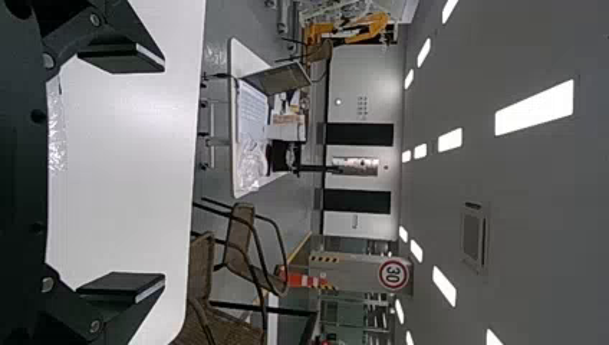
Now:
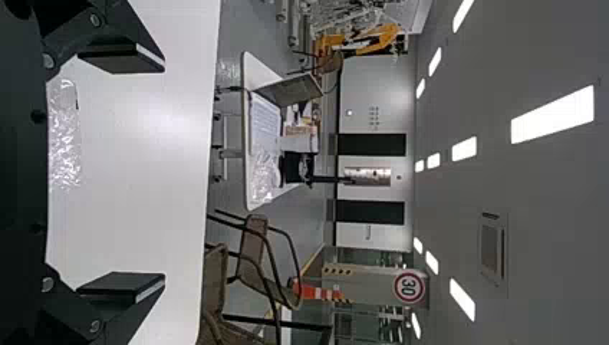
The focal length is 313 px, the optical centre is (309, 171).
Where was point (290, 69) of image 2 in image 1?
[279, 57]
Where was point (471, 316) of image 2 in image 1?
[452, 303]
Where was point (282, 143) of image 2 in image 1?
[269, 131]
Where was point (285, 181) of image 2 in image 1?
[272, 170]
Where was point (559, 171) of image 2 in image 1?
[539, 163]
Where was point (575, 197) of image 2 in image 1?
[552, 188]
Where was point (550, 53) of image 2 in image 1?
[535, 47]
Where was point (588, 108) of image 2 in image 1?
[567, 102]
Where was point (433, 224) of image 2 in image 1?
[418, 214]
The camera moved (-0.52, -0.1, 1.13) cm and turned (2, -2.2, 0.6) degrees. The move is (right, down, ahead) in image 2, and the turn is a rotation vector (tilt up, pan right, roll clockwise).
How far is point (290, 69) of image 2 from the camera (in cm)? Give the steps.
In image 1: (279, 57)
Lens distortion: small
Without the rotation = (279, 57) rotated by (-2, 2.2, -0.6) degrees = (290, 70)
Disparity in y = 70 - 69 = 1 px, too small to triangulate
Estimated depth: about 447.7 cm
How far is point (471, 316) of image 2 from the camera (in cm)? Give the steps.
In image 1: (452, 303)
Lens distortion: small
Without the rotation = (452, 303) rotated by (-2, 2.2, -0.6) degrees = (471, 317)
Disparity in y = 317 - 316 = 1 px, too small to triangulate
Estimated depth: about 441.0 cm
